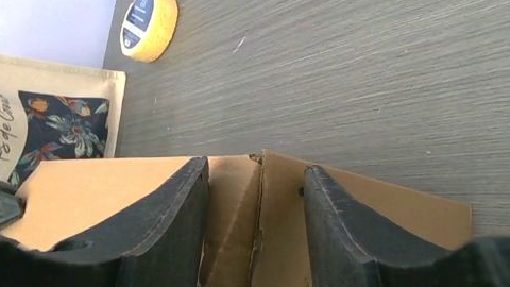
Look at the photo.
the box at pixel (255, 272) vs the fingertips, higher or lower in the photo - lower
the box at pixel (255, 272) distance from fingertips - 3.4 cm
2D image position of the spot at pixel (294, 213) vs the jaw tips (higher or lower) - lower
